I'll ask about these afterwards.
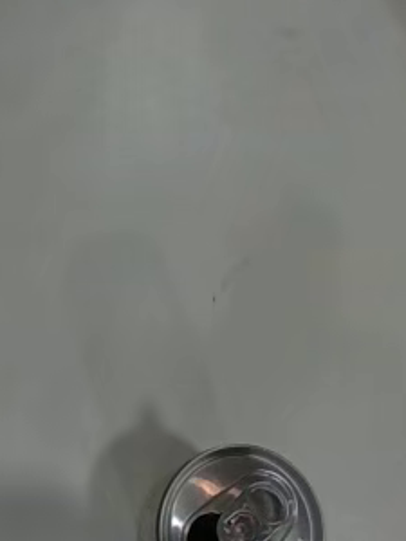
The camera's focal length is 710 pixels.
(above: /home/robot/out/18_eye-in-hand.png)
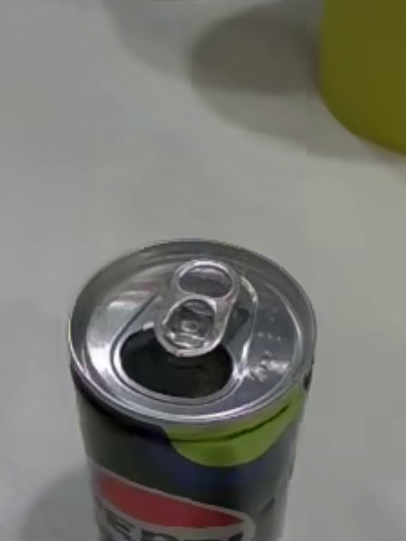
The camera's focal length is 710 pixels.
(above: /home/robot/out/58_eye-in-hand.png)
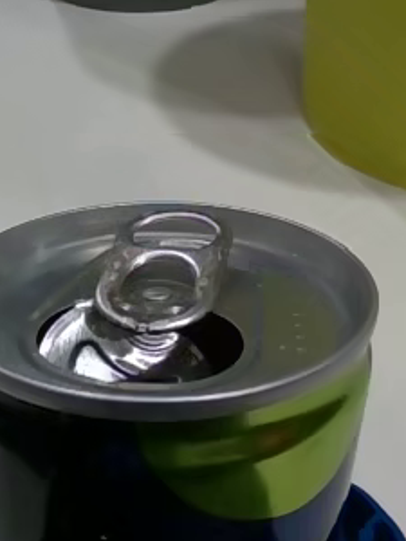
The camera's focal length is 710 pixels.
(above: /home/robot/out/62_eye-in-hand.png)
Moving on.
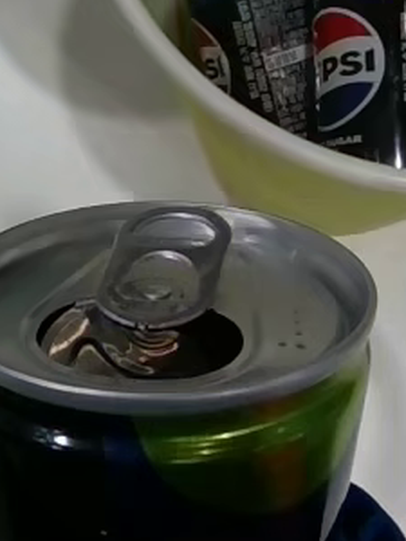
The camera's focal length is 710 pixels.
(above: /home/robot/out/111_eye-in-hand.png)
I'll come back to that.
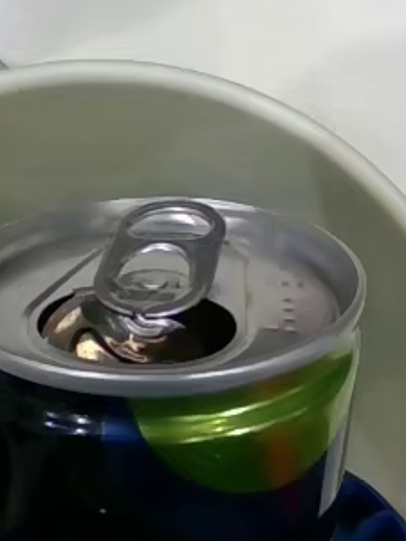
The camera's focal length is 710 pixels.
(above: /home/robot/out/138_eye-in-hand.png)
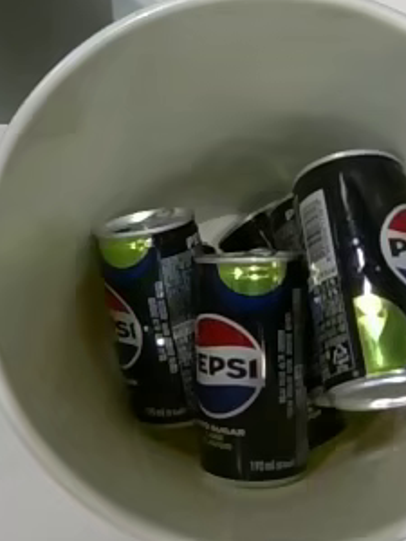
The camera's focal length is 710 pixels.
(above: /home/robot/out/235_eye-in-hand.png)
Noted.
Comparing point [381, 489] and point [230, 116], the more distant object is point [230, 116].
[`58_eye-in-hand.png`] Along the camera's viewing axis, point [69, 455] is 23.9 cm out.
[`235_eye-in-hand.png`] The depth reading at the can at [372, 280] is 29.5 cm.
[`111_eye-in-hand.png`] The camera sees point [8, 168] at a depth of 41.5 cm.
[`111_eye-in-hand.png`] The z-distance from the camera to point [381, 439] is 39.5 cm.
